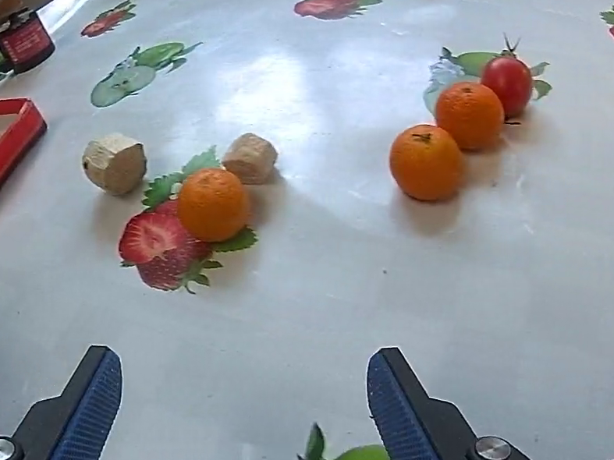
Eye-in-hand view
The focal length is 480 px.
> The orange @ (426, 163) lands on which side, left or right, if the image is flipped top-to-bottom?
right
> For a person facing the camera, which one is on their right, the orange @ (426, 163) or the rough beige chunk @ (114, 163)?
the rough beige chunk
